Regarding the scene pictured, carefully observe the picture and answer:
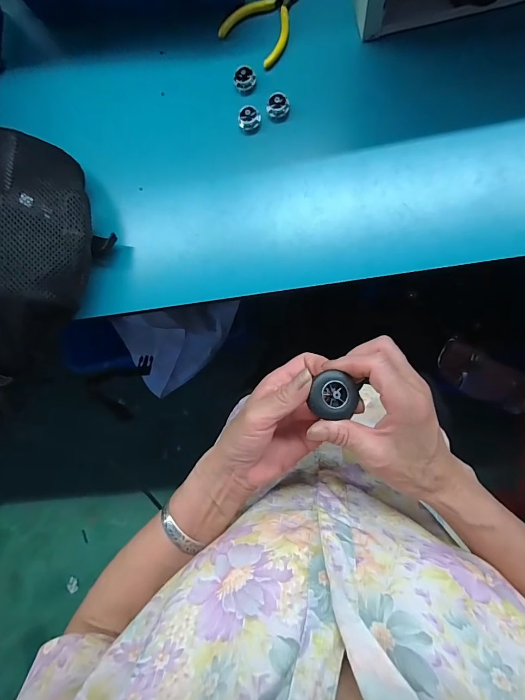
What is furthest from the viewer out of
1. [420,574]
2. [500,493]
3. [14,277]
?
[500,493]

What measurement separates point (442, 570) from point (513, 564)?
7.0 centimetres

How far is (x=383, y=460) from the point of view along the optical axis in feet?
0.795

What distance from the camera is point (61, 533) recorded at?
1.145 metres

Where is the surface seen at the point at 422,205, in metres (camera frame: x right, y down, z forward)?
(0.170, -0.154, 0.363)

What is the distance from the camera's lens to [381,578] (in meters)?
0.214

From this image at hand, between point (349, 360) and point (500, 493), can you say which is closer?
point (349, 360)

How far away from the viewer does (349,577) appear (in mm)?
211

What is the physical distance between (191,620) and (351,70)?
532 millimetres

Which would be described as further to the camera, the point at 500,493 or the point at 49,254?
the point at 500,493

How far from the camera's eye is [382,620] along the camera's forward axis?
7.55 inches

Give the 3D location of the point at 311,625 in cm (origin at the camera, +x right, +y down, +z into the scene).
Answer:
(2.6, 15.0, 18.5)

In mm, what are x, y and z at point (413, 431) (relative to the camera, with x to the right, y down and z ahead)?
(104, 56, 234)

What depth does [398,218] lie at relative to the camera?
0.365 metres

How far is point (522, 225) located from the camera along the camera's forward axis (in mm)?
348

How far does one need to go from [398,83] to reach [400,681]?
0.504 meters

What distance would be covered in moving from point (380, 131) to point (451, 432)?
37.63 inches

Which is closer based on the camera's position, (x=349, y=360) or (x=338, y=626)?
(x=338, y=626)

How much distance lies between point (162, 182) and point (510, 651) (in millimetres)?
496

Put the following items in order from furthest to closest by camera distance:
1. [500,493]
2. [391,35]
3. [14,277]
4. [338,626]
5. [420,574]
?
[500,493] → [391,35] → [14,277] → [420,574] → [338,626]

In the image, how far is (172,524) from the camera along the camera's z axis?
0.964 feet

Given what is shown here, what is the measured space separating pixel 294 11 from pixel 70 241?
1.212ft

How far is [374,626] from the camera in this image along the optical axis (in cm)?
19.0
